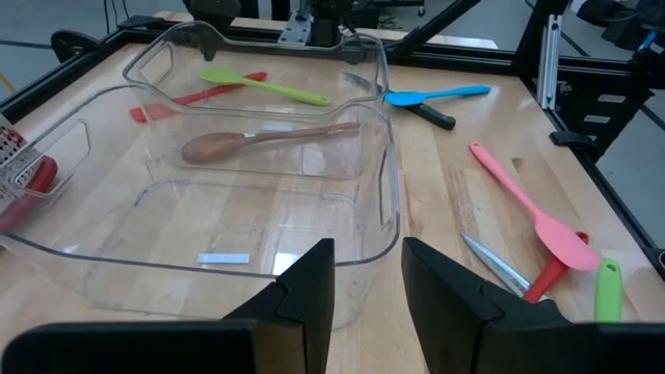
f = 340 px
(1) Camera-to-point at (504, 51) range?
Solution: 62.4 centimetres
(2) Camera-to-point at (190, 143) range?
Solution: 39.1 centimetres
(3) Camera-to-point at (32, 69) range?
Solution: 236.7 centimetres
